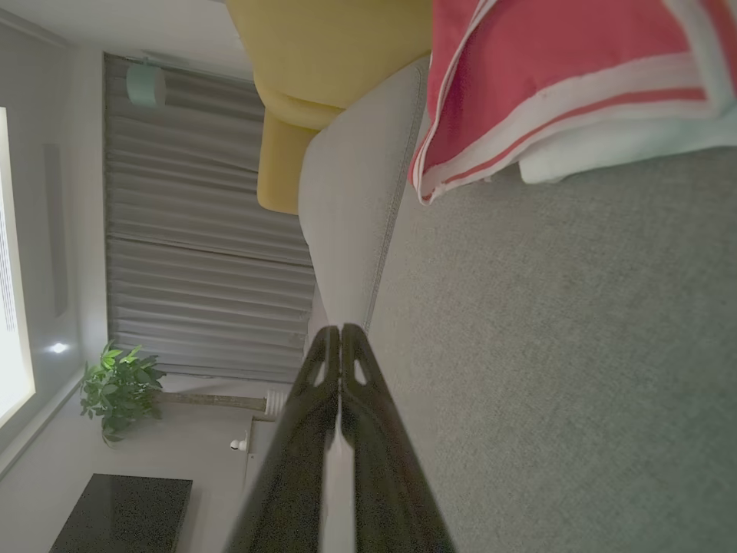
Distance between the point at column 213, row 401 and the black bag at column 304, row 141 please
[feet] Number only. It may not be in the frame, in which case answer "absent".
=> absent
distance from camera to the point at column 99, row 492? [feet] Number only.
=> 7.6
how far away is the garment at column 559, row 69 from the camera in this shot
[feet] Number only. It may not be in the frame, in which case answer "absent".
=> 0.5
